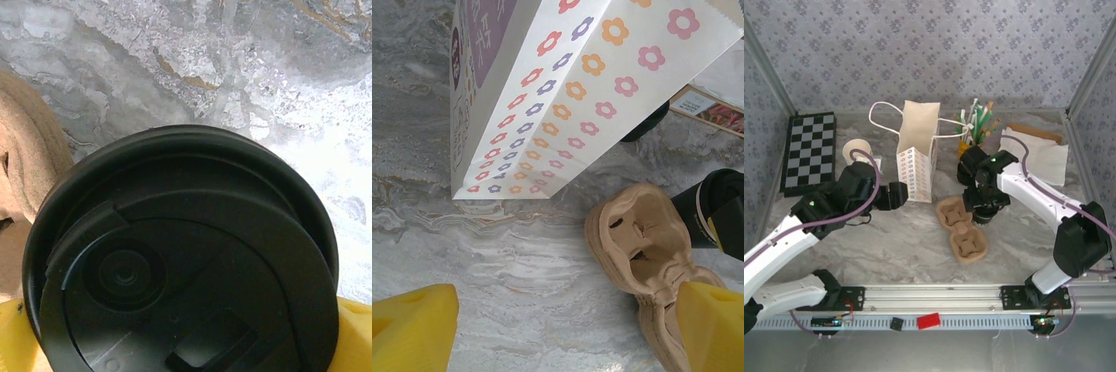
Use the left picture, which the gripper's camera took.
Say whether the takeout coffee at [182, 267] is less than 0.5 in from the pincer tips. nope
